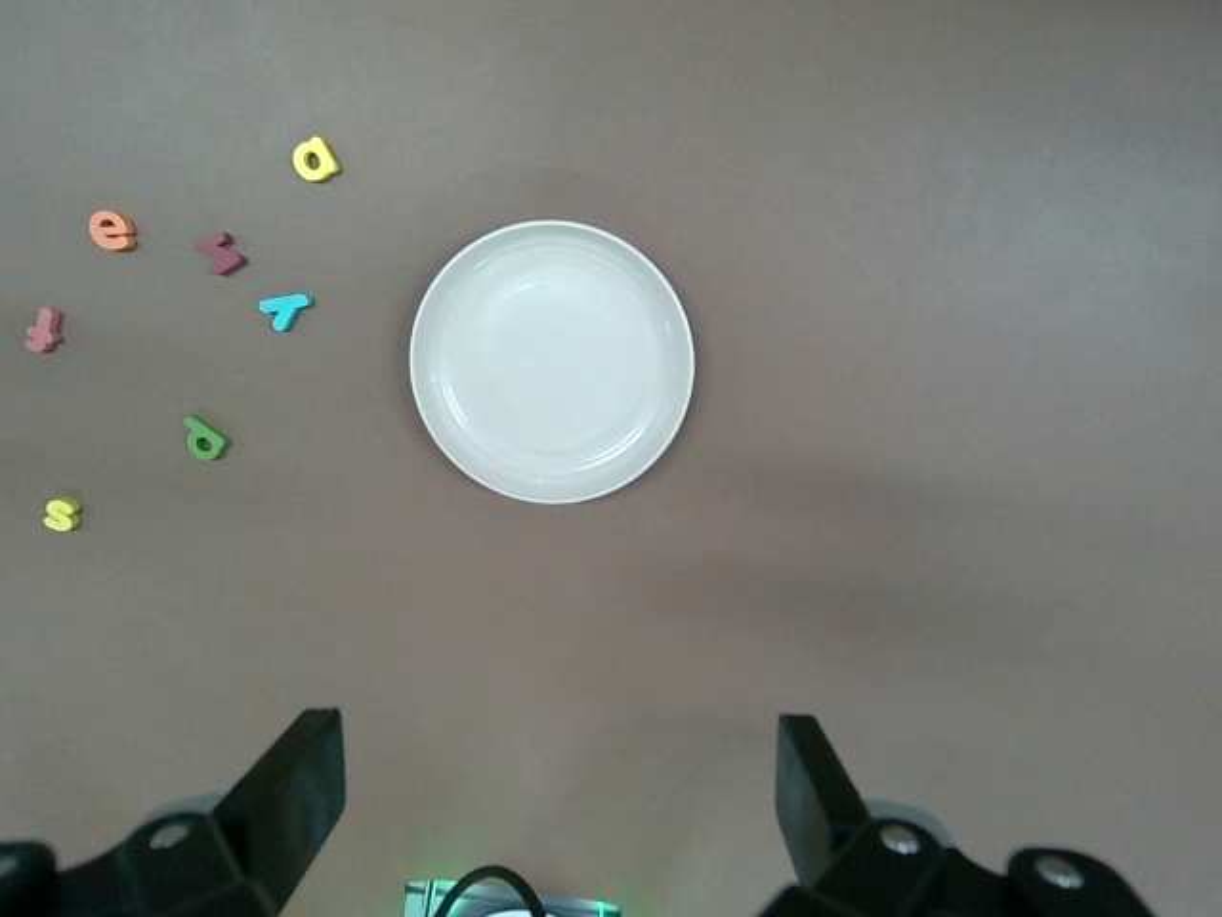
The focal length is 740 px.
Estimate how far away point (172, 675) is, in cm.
60.0
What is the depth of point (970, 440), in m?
0.564
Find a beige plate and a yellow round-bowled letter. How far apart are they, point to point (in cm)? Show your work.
Beige plate: at (552, 362), depth ≈ 53.6 cm
Yellow round-bowled letter: at (316, 159), depth ≈ 50.1 cm
Gap in the image plane ≈ 20.8 cm
Depth gap = 53.6 − 50.1 = 3.5 cm
Straight-line distance = √(gap in the image plane² + depth gap²) = √(20.8² + 3.5²) = 21.1 cm
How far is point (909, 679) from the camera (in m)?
0.615
